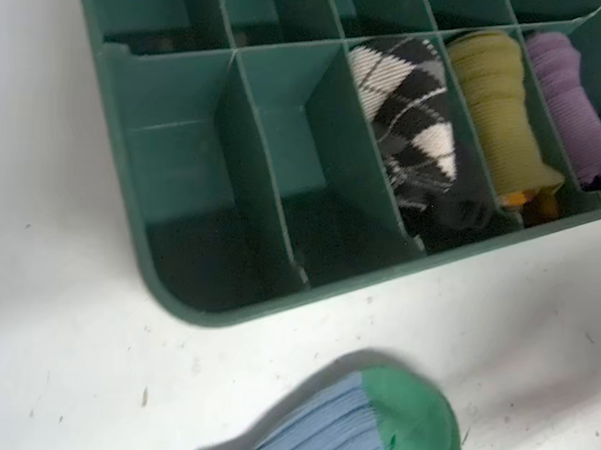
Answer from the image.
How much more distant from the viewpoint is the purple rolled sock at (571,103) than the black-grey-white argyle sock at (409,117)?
1.6in
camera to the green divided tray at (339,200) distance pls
11.5in
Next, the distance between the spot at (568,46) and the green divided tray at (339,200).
6.5in
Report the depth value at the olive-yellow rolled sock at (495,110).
10.4in
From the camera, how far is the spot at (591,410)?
12.8in
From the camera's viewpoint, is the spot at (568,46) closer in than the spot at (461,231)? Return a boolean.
False
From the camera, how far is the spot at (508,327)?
12.7in
